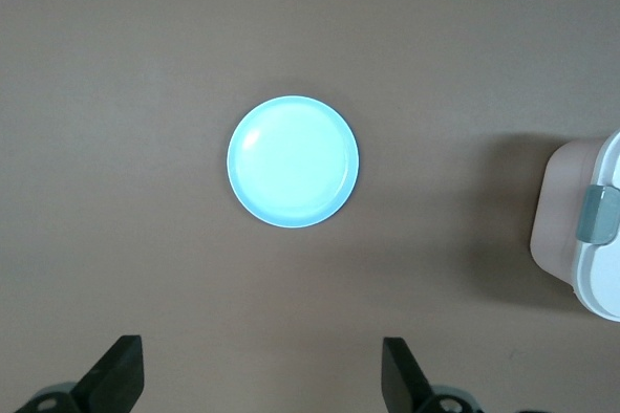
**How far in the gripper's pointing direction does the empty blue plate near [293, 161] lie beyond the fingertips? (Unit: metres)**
0.43 metres.

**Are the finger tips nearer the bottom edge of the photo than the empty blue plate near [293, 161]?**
Yes.

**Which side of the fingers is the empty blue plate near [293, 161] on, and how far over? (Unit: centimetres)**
Right: 2 centimetres.

